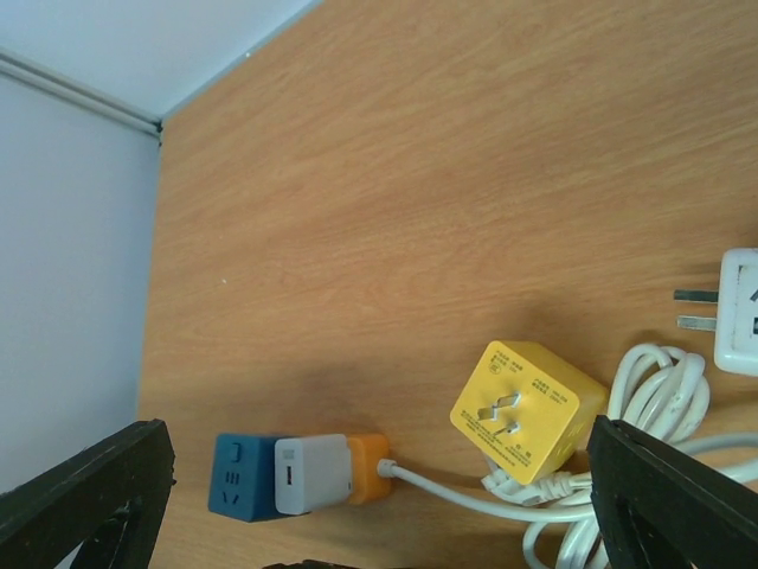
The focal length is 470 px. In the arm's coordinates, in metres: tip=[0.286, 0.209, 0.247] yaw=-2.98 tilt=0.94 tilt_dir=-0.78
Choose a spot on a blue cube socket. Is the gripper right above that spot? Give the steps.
Blue cube socket: pixel (243, 459)
Spot straight below the gripper: (633, 420)
Gap right in the picture: about -0.249 m
Gap up in the picture: about -0.030 m
Picture right, in the arm's axes = (cos(yaw), sin(yaw)) = (cos(-2.98), sin(-2.98)) = (-0.987, -0.161)
Picture up, in the arm's axes = (-sin(yaw), cos(yaw)) = (0.161, -0.987)
Move = gap right * picture right + gap up * picture up = -0.249 * (-0.987, -0.161) + (-0.030) * (0.161, -0.987) = (0.241, 0.070) m
Target = tip + move = (0.286, 0.209) + (0.241, 0.070) = (0.527, 0.279) m
Length of the move = sqrt(0.241^2 + 0.070^2) = 0.251 m
Lined up (within 0.02 m)? 0.251 >= 0.02, so no
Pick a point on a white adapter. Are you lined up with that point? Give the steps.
White adapter: pixel (312, 465)
Spot straight below the gripper: (633, 420)
Gap right in the picture: about -0.196 m
Gap up in the picture: about -0.032 m
Picture right, in the arm's axes = (cos(yaw), sin(yaw)) = (cos(-2.98), sin(-2.98)) = (-0.987, -0.161)
Picture up, in the arm's axes = (-sin(yaw), cos(yaw)) = (0.161, -0.987)
Move = gap right * picture right + gap up * picture up = -0.196 * (-0.987, -0.161) + (-0.032) * (0.161, -0.987) = (0.188, 0.063) m
Target = tip + move = (0.286, 0.209) + (0.188, 0.063) = (0.474, 0.272) m
Length of the move = sqrt(0.188^2 + 0.063^2) = 0.198 m
Lined up (within 0.02 m)? 0.198 >= 0.02, so no
